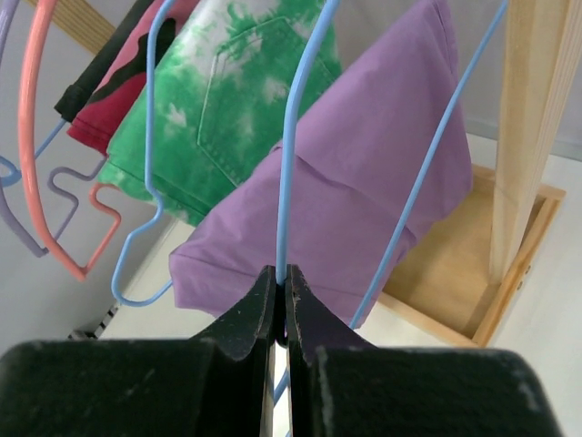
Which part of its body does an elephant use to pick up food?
An elephant picks up food with its trunk.
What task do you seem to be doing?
Handling clothes hangers on a rack
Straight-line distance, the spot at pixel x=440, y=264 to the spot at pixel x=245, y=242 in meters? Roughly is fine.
0.36
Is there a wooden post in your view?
Yes, a light wooden post stands on the right side.
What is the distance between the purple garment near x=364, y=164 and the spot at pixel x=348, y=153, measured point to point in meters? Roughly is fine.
0.02
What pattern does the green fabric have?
It has a mottled, tie-dye-like pattern of green with pale patches.
